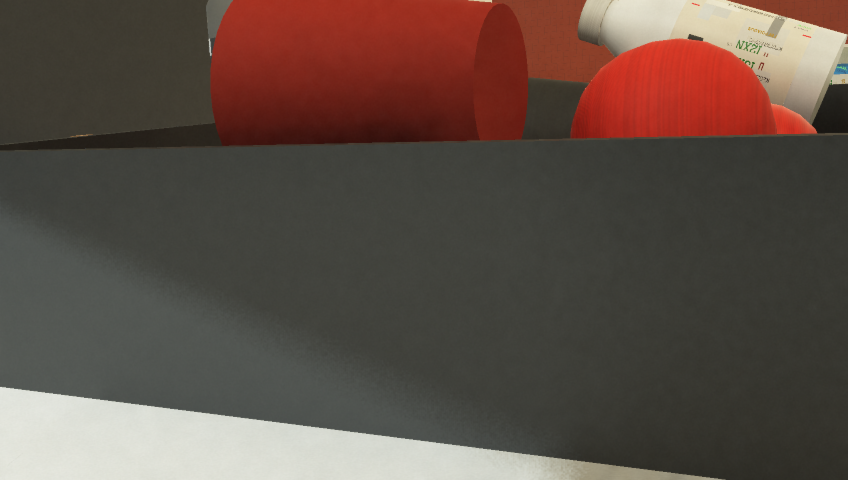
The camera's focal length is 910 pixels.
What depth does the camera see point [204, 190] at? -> Along the camera's viewing axis, point [204, 190] is 24.4cm out.
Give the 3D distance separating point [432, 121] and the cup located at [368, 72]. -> The direct distance between point [432, 121] and the cup located at [368, 72] works out to 2.7cm.
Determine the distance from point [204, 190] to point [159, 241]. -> The estimated distance from point [159, 241] to point [204, 190] is 2.2cm.
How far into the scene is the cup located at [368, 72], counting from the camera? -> The cup located at [368, 72] has a depth from the camera of 30.2cm.
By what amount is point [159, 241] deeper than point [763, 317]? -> The distance from the camera to point [159, 241] minus the distance to point [763, 317] comes out to 6.3cm.
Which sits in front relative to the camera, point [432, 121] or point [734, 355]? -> The nearer to the camera, of point [432, 121] and point [734, 355], is point [734, 355].
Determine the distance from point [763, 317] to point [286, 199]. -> Measured in 3D, the distance from point [763, 317] to point [286, 199] is 11.8cm.
